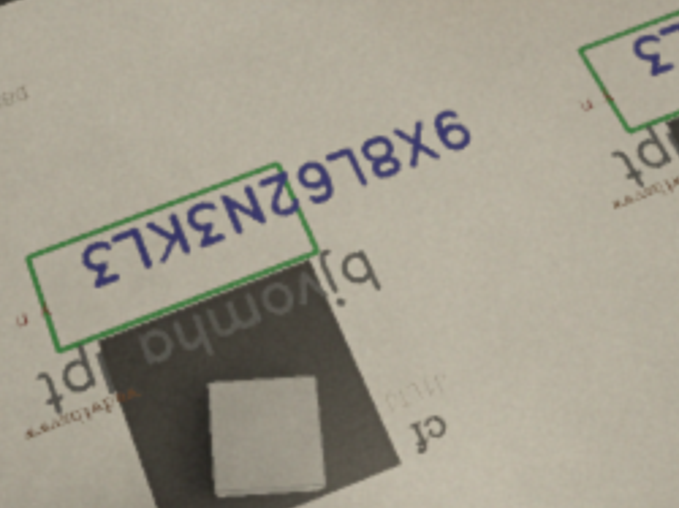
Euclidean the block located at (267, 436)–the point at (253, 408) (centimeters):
0.8
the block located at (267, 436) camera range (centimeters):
20.4
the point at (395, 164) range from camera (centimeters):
26.6
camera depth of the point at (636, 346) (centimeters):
25.4
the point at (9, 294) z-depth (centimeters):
23.7
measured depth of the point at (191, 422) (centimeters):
23.1
